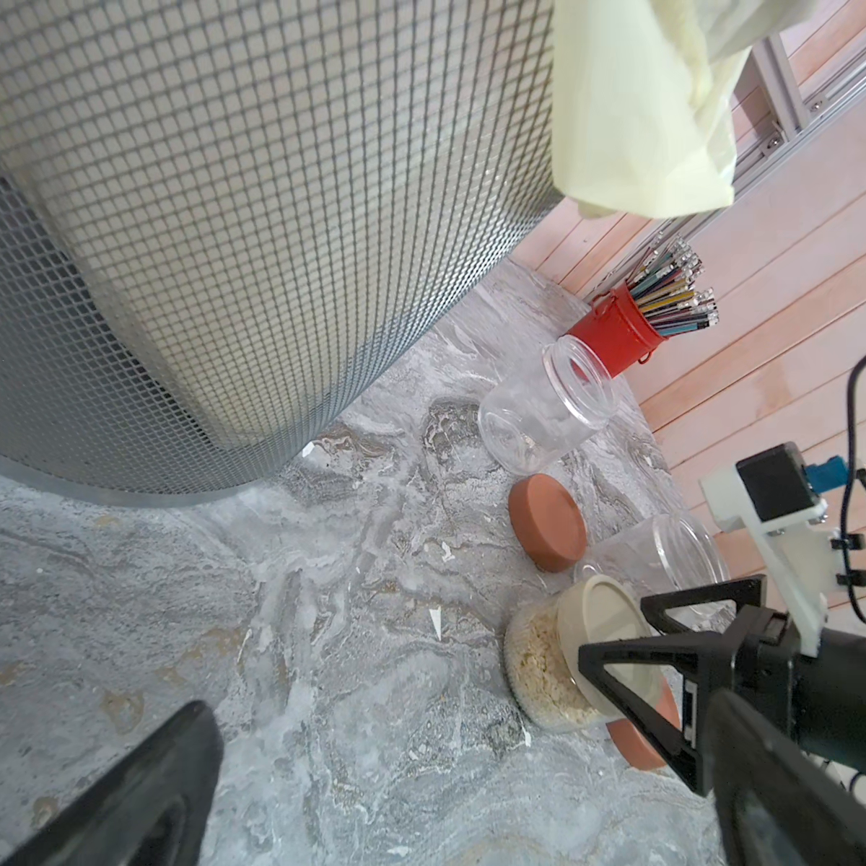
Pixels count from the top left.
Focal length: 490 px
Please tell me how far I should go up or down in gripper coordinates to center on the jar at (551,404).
5.9 cm down

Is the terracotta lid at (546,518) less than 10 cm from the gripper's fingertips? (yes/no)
No

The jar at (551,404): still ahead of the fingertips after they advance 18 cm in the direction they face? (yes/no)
Yes

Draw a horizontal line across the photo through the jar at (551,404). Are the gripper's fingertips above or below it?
Below

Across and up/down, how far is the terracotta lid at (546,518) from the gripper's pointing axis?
6.9 cm right and 14.9 cm down

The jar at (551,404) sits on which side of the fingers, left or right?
Right

